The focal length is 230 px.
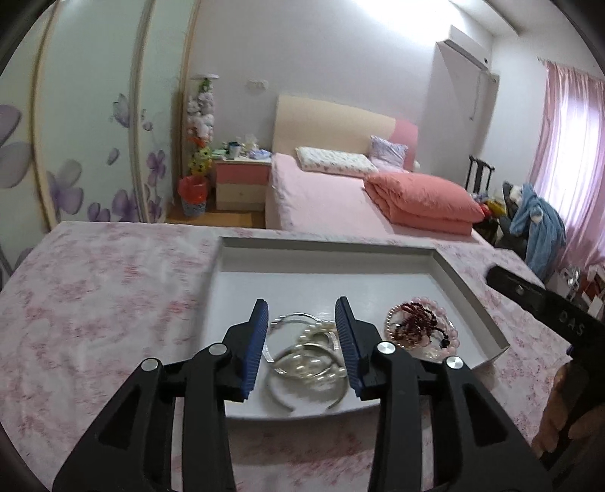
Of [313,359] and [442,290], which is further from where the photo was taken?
[442,290]

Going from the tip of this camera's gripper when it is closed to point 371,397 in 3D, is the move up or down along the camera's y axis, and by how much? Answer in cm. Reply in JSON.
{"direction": "down", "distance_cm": 1.7}

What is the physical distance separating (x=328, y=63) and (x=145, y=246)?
7.268 ft

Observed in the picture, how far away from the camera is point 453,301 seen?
27.9cm

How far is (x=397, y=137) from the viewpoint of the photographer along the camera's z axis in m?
2.071

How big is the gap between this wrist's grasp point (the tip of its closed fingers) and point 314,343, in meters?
0.081

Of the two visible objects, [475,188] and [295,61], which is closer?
[295,61]

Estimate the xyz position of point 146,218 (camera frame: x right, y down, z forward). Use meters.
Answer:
(-1.058, -0.187, 1.331)

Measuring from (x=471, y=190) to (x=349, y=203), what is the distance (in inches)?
77.00

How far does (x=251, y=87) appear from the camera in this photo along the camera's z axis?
1.694 m

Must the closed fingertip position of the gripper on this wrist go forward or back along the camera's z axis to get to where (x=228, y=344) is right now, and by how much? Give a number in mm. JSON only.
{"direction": "back", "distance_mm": 49}

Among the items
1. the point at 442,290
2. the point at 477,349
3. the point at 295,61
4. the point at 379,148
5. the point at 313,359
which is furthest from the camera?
the point at 379,148

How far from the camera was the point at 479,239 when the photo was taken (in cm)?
127.8

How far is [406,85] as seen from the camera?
1821mm

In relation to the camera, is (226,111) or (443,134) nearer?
(226,111)

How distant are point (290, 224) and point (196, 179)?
1210 mm

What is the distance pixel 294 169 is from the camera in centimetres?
170.6

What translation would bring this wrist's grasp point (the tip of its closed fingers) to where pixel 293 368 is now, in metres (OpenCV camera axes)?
(-0.006, 0.067, 0.043)

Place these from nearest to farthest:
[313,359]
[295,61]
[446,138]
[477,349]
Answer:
[313,359]
[477,349]
[295,61]
[446,138]

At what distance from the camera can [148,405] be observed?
4.5cm

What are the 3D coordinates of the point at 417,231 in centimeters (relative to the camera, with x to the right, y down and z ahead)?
(65.6, -8.2, 120.4)

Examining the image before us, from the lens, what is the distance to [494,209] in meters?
1.696

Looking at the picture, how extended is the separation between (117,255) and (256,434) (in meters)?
0.293

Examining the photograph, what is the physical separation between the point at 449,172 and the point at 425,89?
111.4 cm

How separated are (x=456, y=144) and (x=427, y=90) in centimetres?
81.0

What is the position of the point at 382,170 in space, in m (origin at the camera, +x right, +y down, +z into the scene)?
(0.710, -0.660, 1.881)

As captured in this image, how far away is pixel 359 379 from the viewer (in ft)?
0.225
